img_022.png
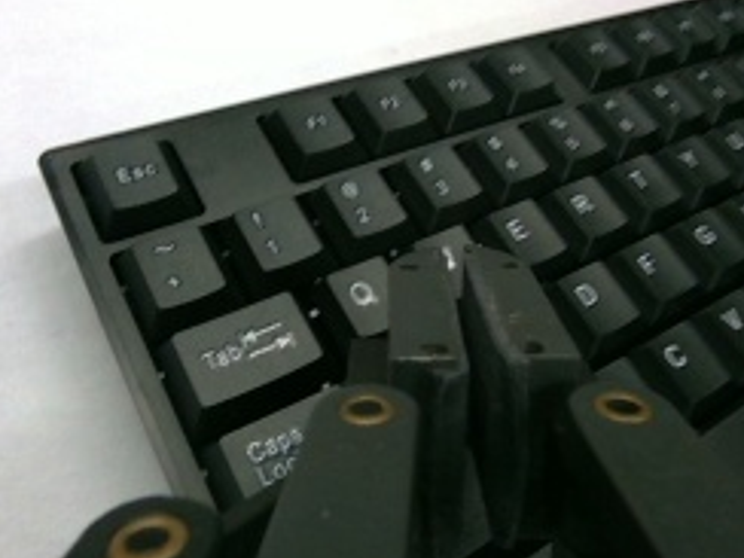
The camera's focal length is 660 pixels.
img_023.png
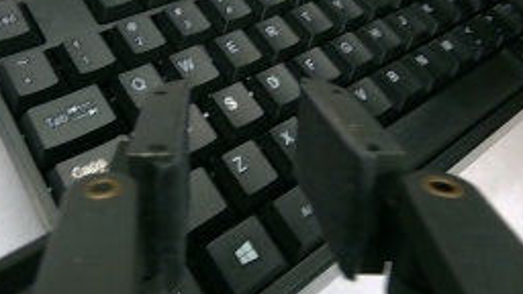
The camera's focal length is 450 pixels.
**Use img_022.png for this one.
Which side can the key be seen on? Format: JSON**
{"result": "left"}

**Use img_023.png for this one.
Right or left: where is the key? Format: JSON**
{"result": "left"}

